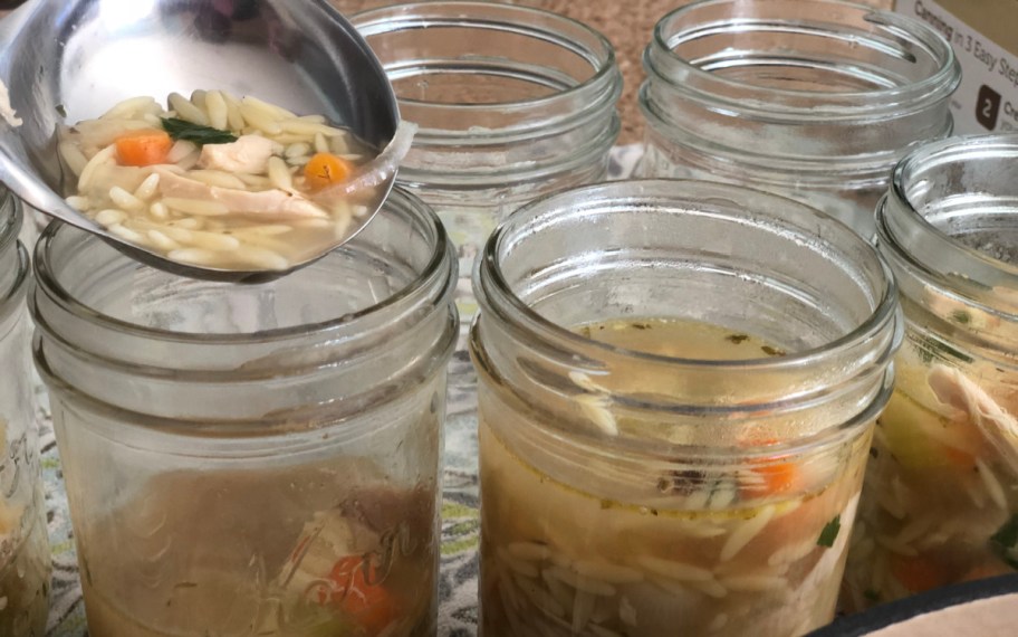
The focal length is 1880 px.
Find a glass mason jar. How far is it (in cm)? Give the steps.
Location: (674, 411)
Edge pixels: (614, 633), (735, 187)
Size in pixels = sqrt((735 - 614)^2 + (633 - 187)^2) = 462 px
Real size ≈ 9.3 cm
Depth = focal length * real size / size in pixels = 1880 * 9.3 / 462 = 37.8 cm
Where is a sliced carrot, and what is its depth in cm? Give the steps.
Location: (362, 595)
Edge pixels: (337, 561), (385, 627)
Size in pixels = sqrt((385 - 337)^2 + (627 - 561)^2) = 82 px
Real size ≈ 1.7 cm
Depth = focal length * real size / size in pixels = 1880 * 1.7 / 82 = 39.0 cm
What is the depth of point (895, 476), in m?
0.424
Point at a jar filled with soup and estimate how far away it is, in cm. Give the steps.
Location: (253, 434)
Edge pixels: (56, 430), (438, 434)
Size in pixels = sqrt((438 - 56)^2 + (434 - 430)^2) = 382 px
Real size ≈ 7.8 cm
Depth = focal length * real size / size in pixels = 1880 * 7.8 / 382 = 38.4 cm
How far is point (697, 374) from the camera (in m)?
0.354
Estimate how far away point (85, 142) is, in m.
0.412
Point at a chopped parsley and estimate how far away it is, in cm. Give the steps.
Location: (195, 132)
Edge pixels: (163, 125), (236, 140)
Size in pixels = sqrt((236 - 163)^2 + (140 - 125)^2) = 75 px
Real size ≈ 1.6 cm
Depth = focal length * real size / size in pixels = 1880 * 1.6 / 75 = 40.1 cm
